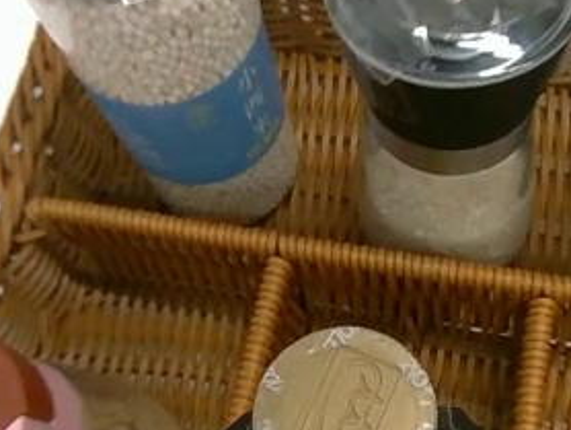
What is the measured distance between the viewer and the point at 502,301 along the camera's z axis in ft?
0.811

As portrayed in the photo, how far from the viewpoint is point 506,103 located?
7.60 inches

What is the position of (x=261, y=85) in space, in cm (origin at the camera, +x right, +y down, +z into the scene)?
(-0.7, -4.0, 26.3)

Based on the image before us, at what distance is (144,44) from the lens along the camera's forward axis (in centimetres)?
22.1

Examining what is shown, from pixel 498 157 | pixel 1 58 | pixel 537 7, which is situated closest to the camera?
pixel 537 7

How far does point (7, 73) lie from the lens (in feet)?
1.272

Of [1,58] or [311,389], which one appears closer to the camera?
[311,389]

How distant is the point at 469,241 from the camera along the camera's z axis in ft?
0.847

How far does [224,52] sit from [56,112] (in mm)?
93

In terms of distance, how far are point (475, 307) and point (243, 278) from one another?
0.081 meters

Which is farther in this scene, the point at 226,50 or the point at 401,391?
the point at 226,50

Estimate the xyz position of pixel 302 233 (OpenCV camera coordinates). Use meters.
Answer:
(0.007, 0.008, 0.321)

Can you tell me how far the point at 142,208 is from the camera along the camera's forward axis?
33.2 cm

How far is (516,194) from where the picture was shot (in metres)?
0.247

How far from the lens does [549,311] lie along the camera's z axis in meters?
0.235

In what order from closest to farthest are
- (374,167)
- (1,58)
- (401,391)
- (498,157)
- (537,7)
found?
(401,391)
(537,7)
(498,157)
(374,167)
(1,58)

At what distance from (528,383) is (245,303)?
0.380ft

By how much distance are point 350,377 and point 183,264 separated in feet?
0.574

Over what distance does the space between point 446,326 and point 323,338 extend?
6.28 inches

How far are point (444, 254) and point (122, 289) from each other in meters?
0.128

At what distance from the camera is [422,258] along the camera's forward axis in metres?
0.249

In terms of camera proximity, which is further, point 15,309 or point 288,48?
point 288,48

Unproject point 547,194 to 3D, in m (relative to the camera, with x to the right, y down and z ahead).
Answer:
(0.101, -0.008, 0.308)
